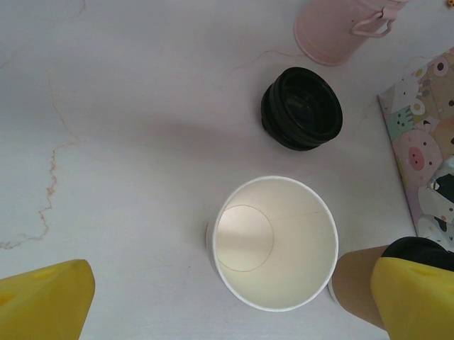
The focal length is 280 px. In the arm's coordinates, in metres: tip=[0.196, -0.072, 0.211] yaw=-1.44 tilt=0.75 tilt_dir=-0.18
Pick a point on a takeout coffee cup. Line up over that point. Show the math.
Takeout coffee cup: pixel (277, 241)
Where the gripper would land: (179, 253)
Error right in the image ≈ 0.088 m
Error up in the image ≈ 0.010 m
Image right, in the arm's axes = (cos(yaw), sin(yaw)) = (cos(-1.44), sin(-1.44)) = (0.130, -0.991)
Image up, in the arm's axes = (-sin(yaw), cos(yaw)) = (0.991, 0.130)
Move = error right · image right + error up · image up = 0.088 · (0.130, -0.991) + 0.010 · (0.991, 0.130) = (0.021, -0.086) m
New position = tip + move = (0.196, -0.072) + (0.021, -0.086) = (0.217, -0.158) m
Distance to move = √(0.021² + (-0.086)²) = 0.089 m
Lined up before moving (within 0.02 m)? 0.089 ≥ 0.02, so no
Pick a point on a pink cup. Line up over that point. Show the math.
Pink cup: pixel (340, 28)
Where the gripper would land: (179, 253)
Error right in the image ≈ 0.168 m
Error up in the image ≈ 0.244 m
Image right, in the arm's axes = (cos(yaw), sin(yaw)) = (cos(-1.44), sin(-1.44)) = (0.130, -0.991)
Image up, in the arm's axes = (-sin(yaw), cos(yaw)) = (0.991, 0.130)
Move = error right · image right + error up · image up = 0.168 · (0.130, -0.991) + 0.244 · (0.991, 0.130) = (0.264, -0.135) m
New position = tip + move = (0.196, -0.072) + (0.264, -0.135) = (0.460, -0.207) m
Distance to move = √(0.264² + (-0.135)²) = 0.297 m
Lined up before moving (within 0.02 m)? 0.297 ≥ 0.02, so no
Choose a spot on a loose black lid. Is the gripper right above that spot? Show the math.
Loose black lid: pixel (301, 108)
Where the gripper would land: (179, 253)
Error right in the image ≈ 0.131 m
Error up in the image ≈ 0.156 m
Image right, in the arm's axes = (cos(yaw), sin(yaw)) = (cos(-1.44), sin(-1.44)) = (0.130, -0.991)
Image up, in the arm's axes = (-sin(yaw), cos(yaw)) = (0.991, 0.130)
Move = error right · image right + error up · image up = 0.131 · (0.130, -0.991) + 0.156 · (0.991, 0.130) = (0.172, -0.110) m
New position = tip + move = (0.196, -0.072) + (0.172, -0.110) = (0.368, -0.182) m
Distance to move = √(0.172² + (-0.110)²) = 0.204 m
Lined up (within 0.02 m)? 0.204 ≥ 0.02, so no
